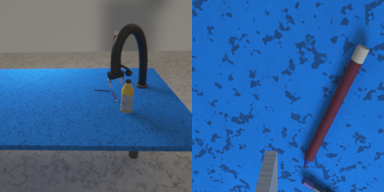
**Estimate, in the real 3D scene, the distance from the spot at <222, 180> to the pen seen at <336, 102>.**
16.7 centimetres

**Distance, the spot at <309, 86> to the spot at <355, 134>?**
6.7 centimetres

**Which is closest to the camera between the spot at <355, 134> and the spot at <222, 180>?**
the spot at <355, 134>

**Work out how far the pen seen at <336, 102> is from the camera's viewpoint.**
19.5 centimetres

**Along the viewing direction, how far away is the spot at <382, 38>?**
17.7 centimetres

**40 centimetres — is the spot at <309, 86> closer than that to the camera? True or false?**
true

**From where this photo was taken, how far away is the spot at <338, 87>?**
19.3 centimetres

